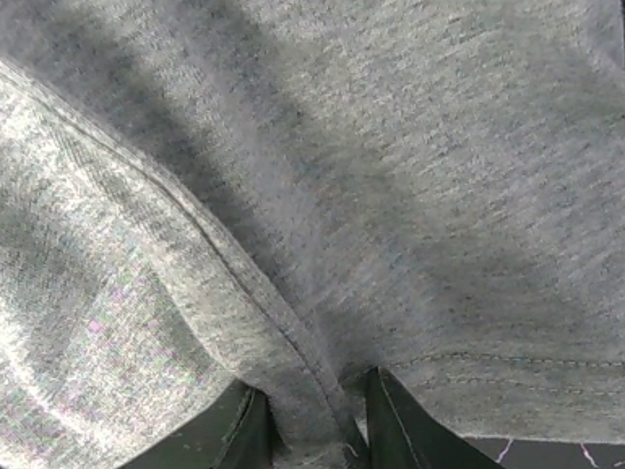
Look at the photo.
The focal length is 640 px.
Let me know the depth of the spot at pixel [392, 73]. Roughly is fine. around 116 millimetres
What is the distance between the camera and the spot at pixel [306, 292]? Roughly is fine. around 132 millimetres
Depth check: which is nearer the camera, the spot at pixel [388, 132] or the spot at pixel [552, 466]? the spot at pixel [388, 132]
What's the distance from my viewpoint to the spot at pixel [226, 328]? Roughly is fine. around 125 millimetres
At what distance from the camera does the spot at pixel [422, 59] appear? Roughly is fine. around 114 millimetres
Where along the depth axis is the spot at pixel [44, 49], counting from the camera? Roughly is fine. around 110 millimetres
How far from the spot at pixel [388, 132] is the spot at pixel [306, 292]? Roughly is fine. around 37 millimetres
